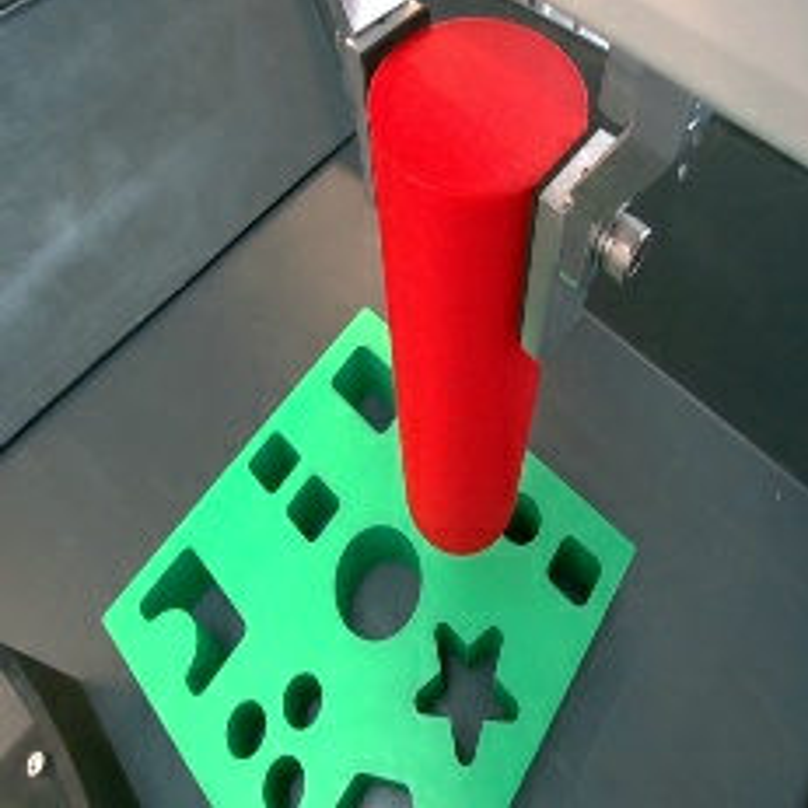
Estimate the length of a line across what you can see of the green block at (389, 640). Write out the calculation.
True size ~ 23.0 cm
Edges: (210, 488), (529, 760)
Apparent size = sqrt((529 - 210)**2 + (760 - 488)**2) = 419 px
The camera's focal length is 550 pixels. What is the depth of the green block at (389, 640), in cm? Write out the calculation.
Depth = focal length * true size / apparent size = 550 * 23.0 / 419 = 30.2 cm
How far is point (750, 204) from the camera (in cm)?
32.0
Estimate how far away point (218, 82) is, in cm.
50.9
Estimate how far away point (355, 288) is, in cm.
48.8
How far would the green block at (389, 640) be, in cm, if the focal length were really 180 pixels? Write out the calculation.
Depth = focal length * true size / apparent size = 180 * 23.0 / 419 = 9.9 cm
